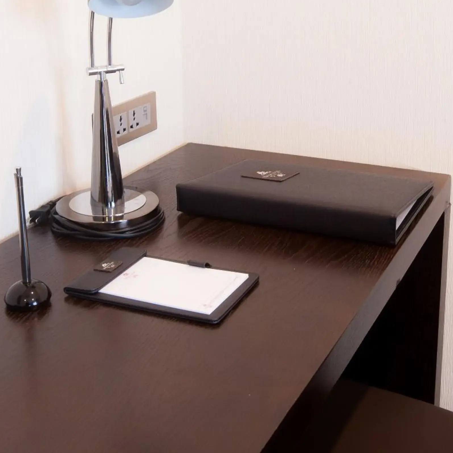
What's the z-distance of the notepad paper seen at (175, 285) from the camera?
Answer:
About 1.39 m.
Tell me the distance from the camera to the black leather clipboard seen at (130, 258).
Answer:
The depth is 1.46 m.
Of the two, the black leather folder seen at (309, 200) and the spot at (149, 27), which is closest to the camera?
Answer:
It looks like the black leather folder seen at (309, 200) is nearer.
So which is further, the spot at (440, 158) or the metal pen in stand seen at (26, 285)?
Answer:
That's the spot at (440, 158).
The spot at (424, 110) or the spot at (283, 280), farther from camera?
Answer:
The spot at (424, 110) is the more distant one.
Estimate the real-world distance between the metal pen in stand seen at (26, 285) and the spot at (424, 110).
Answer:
I get 0.75 m.
